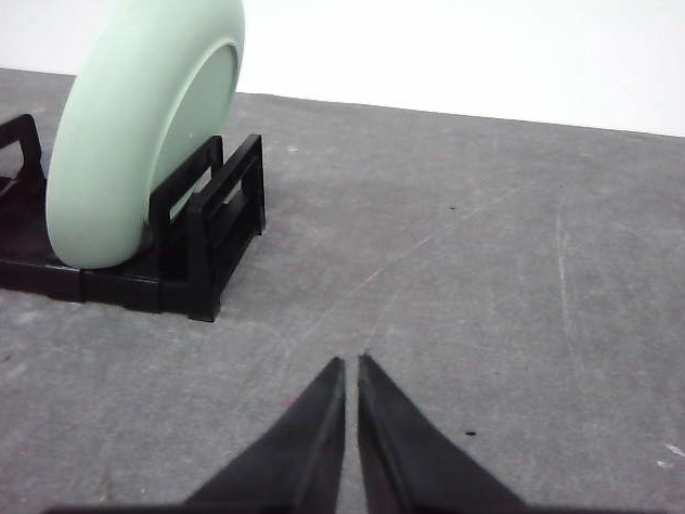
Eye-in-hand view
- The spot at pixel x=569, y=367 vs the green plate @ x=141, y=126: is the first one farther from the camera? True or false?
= true
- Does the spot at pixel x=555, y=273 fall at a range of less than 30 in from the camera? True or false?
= true
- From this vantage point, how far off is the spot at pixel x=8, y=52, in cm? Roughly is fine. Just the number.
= 69
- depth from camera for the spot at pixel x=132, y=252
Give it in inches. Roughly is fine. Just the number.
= 11
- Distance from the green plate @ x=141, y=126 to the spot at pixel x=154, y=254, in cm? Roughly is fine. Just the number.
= 9
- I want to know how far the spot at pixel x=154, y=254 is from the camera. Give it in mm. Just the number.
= 292
